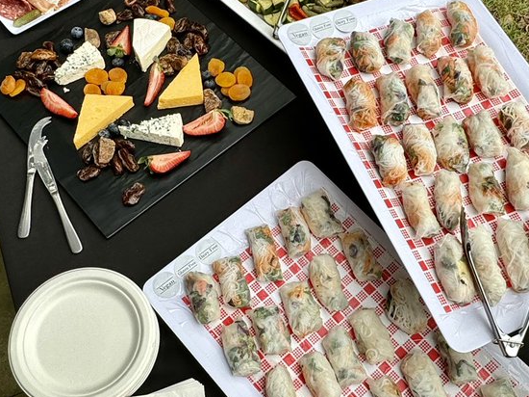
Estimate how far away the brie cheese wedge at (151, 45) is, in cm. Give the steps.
Opposite edges: (145, 18), (145, 72)
True span ≈ 14.4 cm
Span in pixels = 72 − 18 = 54 px
Focal length ≈ 700 px
Distance from the camera = focal length × true span / span in pixels = 700 × 14.4 / 54 = 186.7 cm
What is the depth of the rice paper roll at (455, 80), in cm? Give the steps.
Opposite edges: (449, 55), (462, 105)
True span ≈ 12.5 cm
Span in pixels = √((462 − 449)² + (105 − 55)²) = 52 px
Distance from the camera = focal length × true span / span in pixels = 700 × 12.5 / 52 = 168.3 cm
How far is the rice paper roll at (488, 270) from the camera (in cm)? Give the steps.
Opposite edges: (474, 224), (498, 303)
True span ≈ 16.9 cm
Span in pixels = √((498 − 474)² + (303 − 224)²) = 83 px
Distance from the camera = focal length × true span / span in pixels = 700 × 16.9 / 83 = 142.5 cm
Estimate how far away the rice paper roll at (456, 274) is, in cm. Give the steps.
Opposite edges: (443, 236), (466, 305)
True span ≈ 14.9 cm
Span in pixels = √((466 − 443)² + (305 − 236)²) = 73 px
Distance from the camera = focal length × true span / span in pixels = 700 × 14.9 / 73 = 142.9 cm
